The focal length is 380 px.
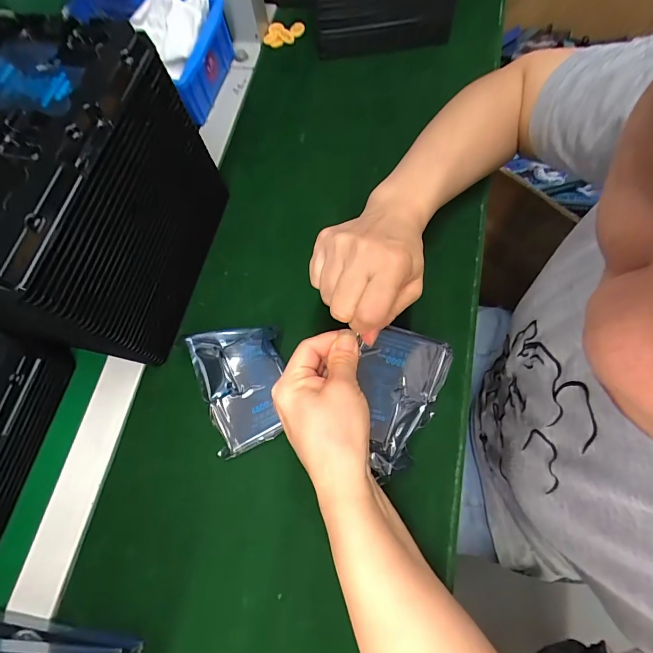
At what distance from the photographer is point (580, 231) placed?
0.287 meters

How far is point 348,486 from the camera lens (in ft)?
0.773

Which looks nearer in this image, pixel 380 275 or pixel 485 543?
pixel 380 275

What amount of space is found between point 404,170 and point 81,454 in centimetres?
38.8

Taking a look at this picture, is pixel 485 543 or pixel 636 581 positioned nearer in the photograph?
pixel 636 581

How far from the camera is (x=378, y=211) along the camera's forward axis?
0.971 feet

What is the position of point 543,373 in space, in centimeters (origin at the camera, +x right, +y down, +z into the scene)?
(16.5, 3.6, 28.7)

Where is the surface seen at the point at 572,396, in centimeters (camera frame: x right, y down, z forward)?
(16.5, 4.7, 25.2)

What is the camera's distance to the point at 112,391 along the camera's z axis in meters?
0.358

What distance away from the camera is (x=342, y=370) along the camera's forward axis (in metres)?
0.266

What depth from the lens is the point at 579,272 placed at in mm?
276

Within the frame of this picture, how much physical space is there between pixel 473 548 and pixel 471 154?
486mm

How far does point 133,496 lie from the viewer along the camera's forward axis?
1.065 feet

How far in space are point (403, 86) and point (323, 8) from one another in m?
0.123

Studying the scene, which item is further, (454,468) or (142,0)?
(142,0)

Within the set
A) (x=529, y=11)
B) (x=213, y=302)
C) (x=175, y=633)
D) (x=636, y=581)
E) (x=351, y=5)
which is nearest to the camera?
(x=636, y=581)

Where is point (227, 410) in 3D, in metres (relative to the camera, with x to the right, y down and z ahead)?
(-0.089, 0.075, 0.338)

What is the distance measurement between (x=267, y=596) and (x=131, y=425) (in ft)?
0.616

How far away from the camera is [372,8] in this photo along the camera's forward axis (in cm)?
42.7

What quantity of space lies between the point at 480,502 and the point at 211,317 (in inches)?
16.41

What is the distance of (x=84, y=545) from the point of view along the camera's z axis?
31.2cm

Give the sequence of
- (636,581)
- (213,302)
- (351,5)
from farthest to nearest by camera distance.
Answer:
(351,5) → (213,302) → (636,581)

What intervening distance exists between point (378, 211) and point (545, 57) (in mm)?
200
